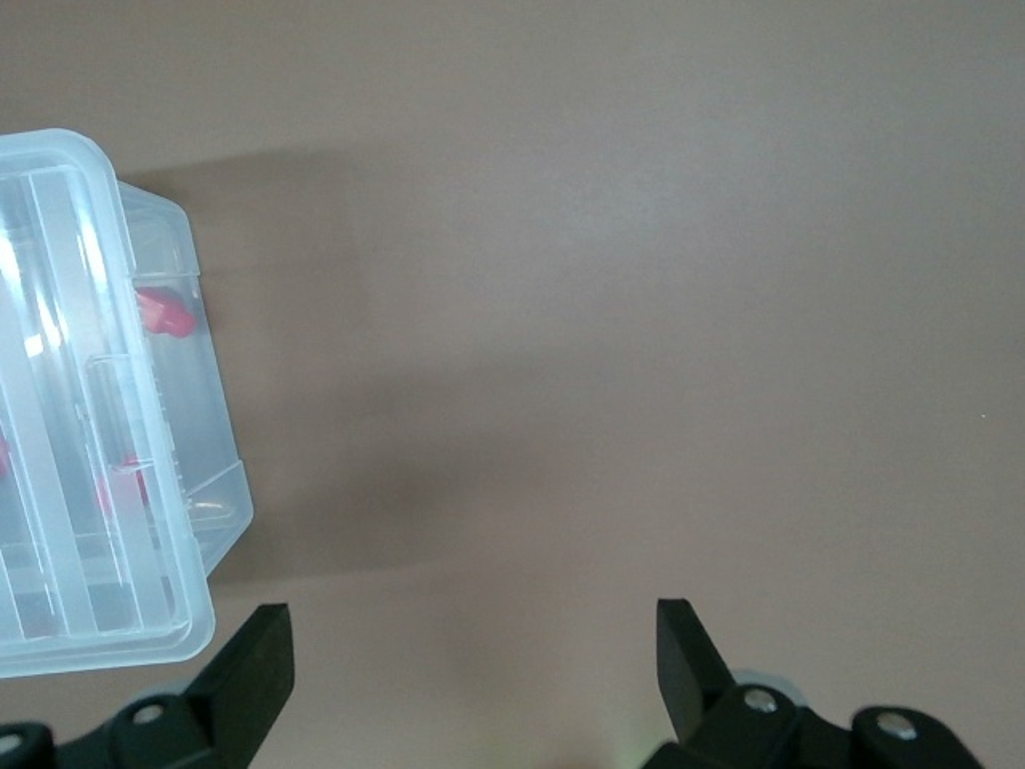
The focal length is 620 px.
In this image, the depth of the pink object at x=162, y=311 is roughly 0.541 m.
